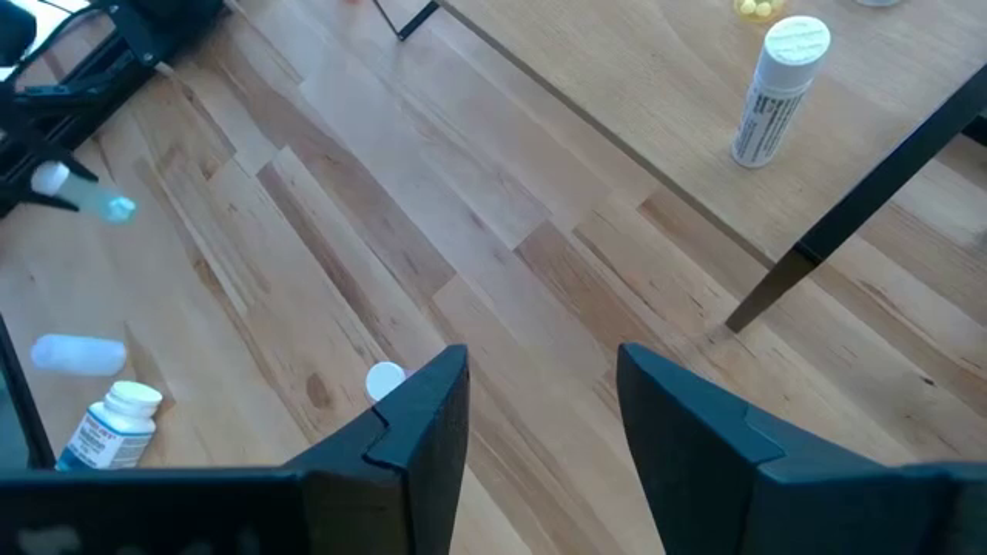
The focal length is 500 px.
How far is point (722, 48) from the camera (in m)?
0.237
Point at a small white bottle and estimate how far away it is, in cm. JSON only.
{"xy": [111, 438], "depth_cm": 41.0}
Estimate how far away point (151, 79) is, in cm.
56.9
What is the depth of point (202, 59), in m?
0.556
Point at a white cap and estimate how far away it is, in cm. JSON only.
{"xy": [796, 39], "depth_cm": 15.5}
